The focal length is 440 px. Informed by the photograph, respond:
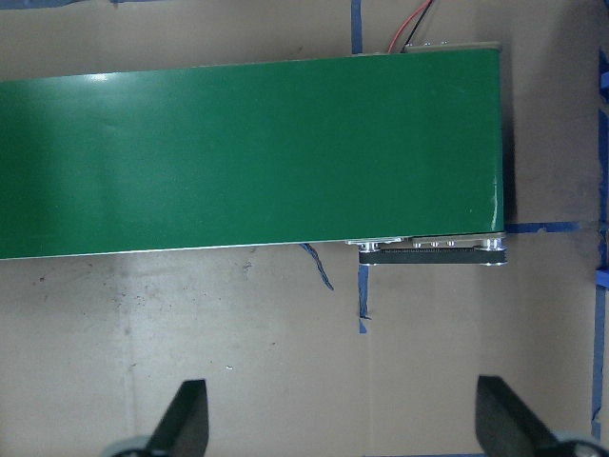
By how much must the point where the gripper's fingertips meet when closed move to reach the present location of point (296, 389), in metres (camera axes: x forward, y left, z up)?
(0.302, 0.022, -0.111)

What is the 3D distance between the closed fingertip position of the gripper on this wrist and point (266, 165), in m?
0.241

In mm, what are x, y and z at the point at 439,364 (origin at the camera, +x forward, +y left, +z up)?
(456, -137, -140)

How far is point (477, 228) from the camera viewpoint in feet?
1.206

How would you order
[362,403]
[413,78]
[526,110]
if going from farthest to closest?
1. [362,403]
2. [526,110]
3. [413,78]

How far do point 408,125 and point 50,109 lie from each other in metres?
0.298

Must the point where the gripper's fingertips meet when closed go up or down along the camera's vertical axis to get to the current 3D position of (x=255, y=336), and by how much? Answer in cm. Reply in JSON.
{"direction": "down", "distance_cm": 5.4}

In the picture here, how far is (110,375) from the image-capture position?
18.31 inches

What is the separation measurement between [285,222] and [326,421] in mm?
230

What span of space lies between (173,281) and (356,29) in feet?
1.013

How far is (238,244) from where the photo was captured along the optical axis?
373 millimetres

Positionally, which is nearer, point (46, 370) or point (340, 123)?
point (340, 123)

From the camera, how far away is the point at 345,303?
0.452m

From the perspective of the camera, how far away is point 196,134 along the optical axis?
0.369 meters

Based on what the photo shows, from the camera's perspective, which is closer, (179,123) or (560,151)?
(179,123)

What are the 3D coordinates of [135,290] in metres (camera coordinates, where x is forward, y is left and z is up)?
(0.456, 0.176, -0.064)

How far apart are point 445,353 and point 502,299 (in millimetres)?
80

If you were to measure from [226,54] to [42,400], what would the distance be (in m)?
0.409

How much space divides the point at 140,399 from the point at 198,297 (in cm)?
12.7

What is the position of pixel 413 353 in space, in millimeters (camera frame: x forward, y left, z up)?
(456, -110, -129)

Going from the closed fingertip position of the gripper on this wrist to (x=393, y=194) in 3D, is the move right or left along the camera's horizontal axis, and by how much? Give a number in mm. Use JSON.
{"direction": "right", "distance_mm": 61}

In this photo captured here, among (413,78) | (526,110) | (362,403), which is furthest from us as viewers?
(362,403)

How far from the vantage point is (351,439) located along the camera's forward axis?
46.5 centimetres

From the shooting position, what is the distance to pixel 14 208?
37.9 cm

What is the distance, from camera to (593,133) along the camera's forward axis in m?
0.431

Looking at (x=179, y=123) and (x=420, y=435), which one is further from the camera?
(x=420, y=435)

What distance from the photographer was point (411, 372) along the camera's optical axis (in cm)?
45.7
